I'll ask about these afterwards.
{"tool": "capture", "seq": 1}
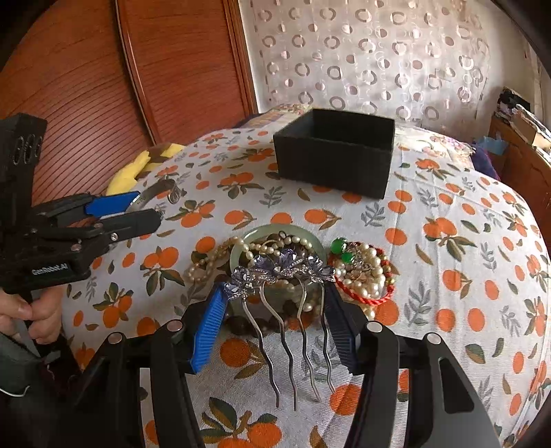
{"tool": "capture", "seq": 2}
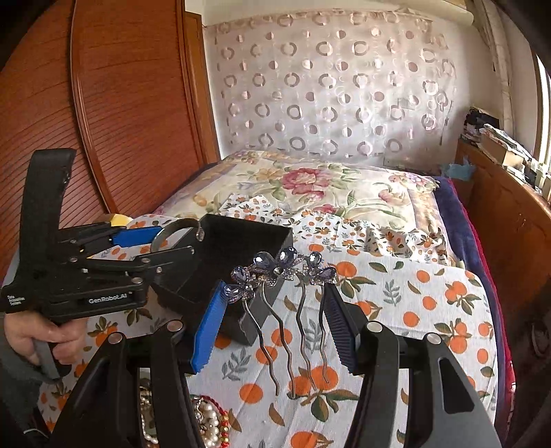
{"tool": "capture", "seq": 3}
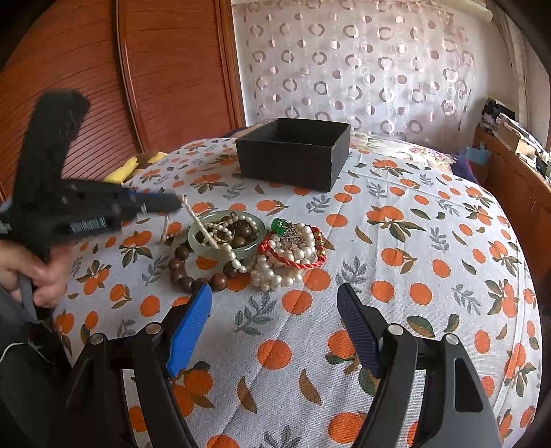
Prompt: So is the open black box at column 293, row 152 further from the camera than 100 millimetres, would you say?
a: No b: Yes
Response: b

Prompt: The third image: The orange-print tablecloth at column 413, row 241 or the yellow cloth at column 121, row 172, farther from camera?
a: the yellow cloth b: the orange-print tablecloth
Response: a

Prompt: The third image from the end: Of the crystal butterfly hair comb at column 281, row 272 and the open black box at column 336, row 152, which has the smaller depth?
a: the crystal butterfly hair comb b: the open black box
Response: a

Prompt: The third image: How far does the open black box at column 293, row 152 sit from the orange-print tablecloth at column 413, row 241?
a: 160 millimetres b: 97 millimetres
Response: a

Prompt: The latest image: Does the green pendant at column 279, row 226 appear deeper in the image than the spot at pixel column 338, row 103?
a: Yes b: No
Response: b

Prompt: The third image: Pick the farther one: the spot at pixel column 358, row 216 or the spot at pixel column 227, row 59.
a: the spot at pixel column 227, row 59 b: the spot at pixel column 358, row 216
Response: a

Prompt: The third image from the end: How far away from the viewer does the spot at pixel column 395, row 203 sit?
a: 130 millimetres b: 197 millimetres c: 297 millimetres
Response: b

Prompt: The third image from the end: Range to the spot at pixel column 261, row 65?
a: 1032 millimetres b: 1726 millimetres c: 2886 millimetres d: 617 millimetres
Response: b

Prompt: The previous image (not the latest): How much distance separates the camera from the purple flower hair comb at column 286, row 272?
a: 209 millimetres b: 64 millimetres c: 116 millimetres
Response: c

